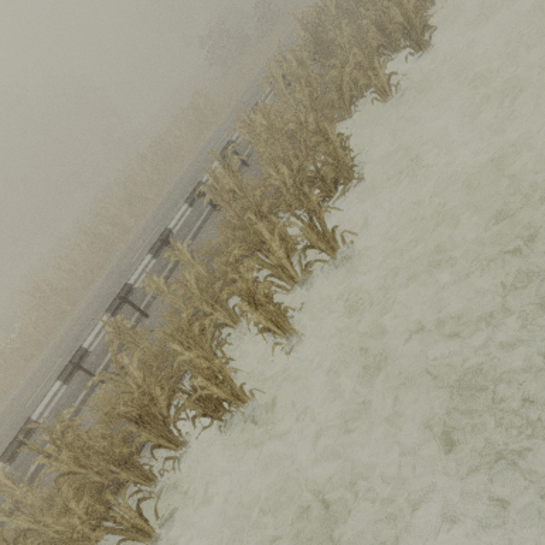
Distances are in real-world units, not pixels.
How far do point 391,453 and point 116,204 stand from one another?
802 inches

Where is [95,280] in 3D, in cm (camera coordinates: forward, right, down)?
(2004, -797, 47)

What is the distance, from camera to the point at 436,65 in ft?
38.7

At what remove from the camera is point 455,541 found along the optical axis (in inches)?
157

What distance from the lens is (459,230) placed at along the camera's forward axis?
703 centimetres

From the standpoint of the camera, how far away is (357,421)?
571 centimetres

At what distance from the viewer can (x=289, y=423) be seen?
6510mm

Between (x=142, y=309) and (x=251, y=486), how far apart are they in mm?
6949

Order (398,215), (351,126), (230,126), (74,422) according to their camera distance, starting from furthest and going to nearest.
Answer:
(230,126), (351,126), (398,215), (74,422)

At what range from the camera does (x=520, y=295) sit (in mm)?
5456

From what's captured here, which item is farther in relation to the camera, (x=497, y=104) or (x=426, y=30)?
(x=426, y=30)

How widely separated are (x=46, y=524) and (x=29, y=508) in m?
0.44

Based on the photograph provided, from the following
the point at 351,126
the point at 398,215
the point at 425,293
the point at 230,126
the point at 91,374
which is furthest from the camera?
the point at 230,126

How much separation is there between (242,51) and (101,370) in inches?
1333

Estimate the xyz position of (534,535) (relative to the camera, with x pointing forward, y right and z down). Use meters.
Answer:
(3.64, 2.16, 2.19)

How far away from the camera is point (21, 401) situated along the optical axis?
13.7 meters

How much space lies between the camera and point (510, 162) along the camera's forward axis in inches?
289

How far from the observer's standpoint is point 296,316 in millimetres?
8406

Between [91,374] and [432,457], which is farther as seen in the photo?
[91,374]

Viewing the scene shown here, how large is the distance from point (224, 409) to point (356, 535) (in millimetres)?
2636

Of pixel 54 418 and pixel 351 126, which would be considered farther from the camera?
pixel 351 126

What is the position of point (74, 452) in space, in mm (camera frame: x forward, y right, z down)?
(6817, -3162, 2878)
